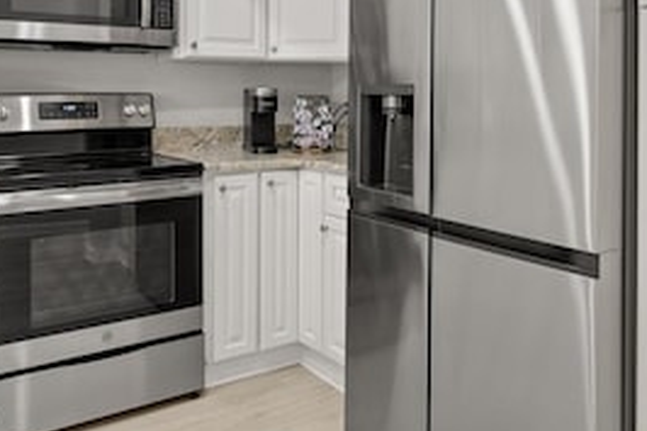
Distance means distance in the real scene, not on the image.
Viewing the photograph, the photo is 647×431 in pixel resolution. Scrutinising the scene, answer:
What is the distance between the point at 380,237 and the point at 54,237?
1.18m

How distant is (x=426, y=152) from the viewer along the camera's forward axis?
6.72 ft

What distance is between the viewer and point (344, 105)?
374cm

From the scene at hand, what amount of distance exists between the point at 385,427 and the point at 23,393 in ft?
4.15

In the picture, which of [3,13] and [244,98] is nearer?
[3,13]

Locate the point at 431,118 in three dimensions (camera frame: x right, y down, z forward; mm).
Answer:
(309, -283, 2023)

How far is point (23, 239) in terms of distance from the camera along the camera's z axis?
8.34ft

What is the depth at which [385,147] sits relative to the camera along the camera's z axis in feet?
7.46

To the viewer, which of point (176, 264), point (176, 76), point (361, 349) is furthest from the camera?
point (176, 76)

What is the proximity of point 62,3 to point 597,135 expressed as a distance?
6.97ft

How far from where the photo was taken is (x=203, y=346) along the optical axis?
3035mm

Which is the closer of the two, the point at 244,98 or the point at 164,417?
the point at 164,417

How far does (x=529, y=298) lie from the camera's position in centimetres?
182

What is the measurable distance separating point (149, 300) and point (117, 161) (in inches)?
22.8

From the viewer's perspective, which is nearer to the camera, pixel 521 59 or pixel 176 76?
pixel 521 59

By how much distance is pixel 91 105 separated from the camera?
3.04 metres

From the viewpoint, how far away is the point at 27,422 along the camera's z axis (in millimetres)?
2661

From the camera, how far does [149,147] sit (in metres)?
3.28

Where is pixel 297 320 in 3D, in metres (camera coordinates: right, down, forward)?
(-0.11, 0.44, 3.26)

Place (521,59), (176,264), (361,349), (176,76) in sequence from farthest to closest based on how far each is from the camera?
(176,76), (176,264), (361,349), (521,59)

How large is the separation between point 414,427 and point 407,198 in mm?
688

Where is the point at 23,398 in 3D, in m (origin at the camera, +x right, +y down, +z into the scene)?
(-1.04, 0.61, 2.64)

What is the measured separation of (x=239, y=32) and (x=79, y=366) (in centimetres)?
157
